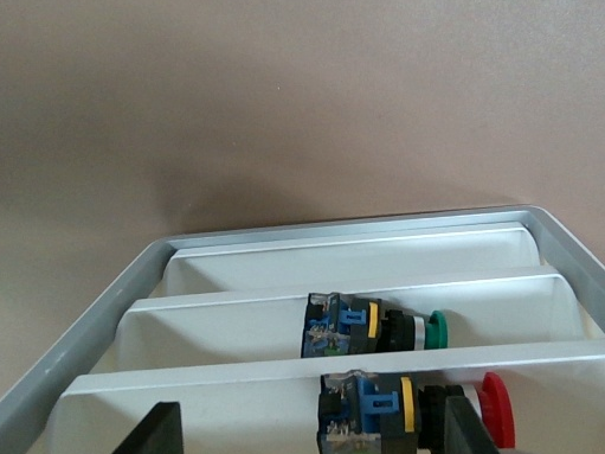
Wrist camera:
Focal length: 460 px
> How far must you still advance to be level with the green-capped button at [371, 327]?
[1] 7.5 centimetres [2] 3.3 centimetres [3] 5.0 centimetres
1
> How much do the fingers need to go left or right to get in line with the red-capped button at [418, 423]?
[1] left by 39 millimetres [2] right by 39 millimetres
2
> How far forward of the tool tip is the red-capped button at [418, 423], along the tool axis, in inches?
0.4 inches
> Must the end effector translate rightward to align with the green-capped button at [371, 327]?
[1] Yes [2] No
1
